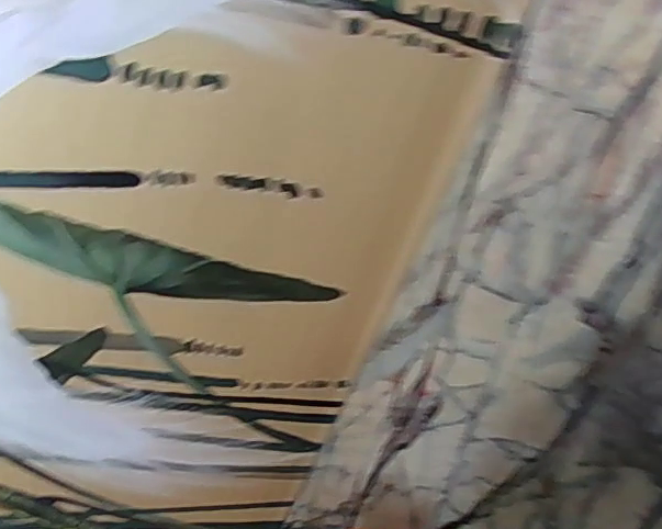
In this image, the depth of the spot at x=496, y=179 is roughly 49.3 centimetres.
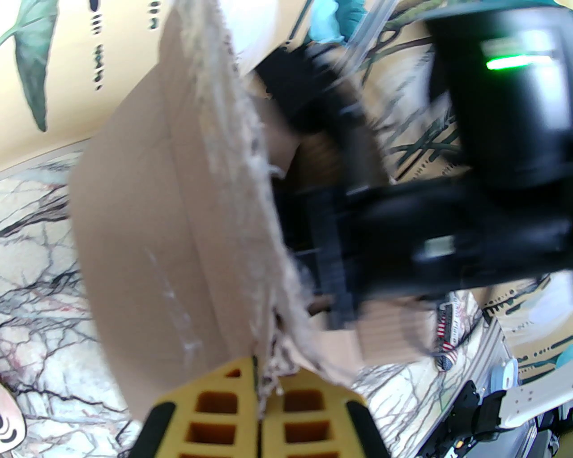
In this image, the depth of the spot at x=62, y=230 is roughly 33.8 centimetres.
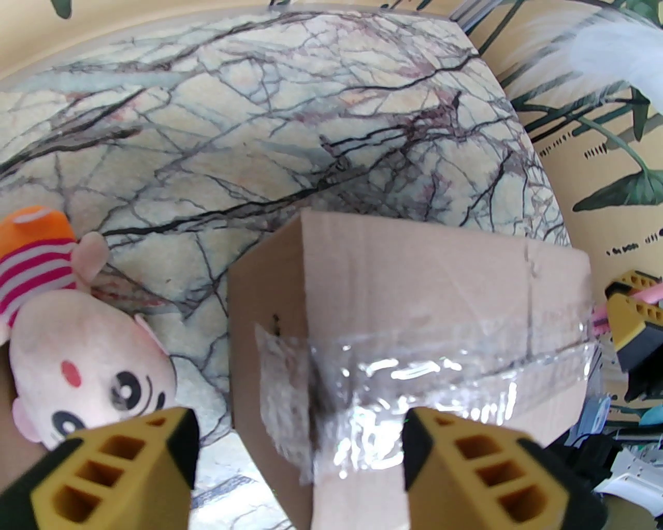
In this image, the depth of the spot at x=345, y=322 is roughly 11.4 centimetres.
